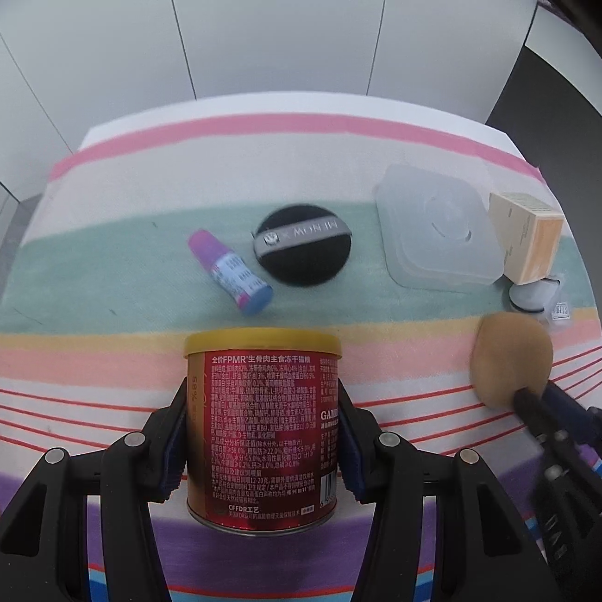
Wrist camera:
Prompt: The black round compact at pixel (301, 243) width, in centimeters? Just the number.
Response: 5.3

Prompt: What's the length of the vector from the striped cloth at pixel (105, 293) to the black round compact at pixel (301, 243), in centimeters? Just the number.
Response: 12.6

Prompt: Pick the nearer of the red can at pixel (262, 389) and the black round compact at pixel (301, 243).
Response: red can

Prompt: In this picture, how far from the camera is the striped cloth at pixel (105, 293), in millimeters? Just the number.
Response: 165

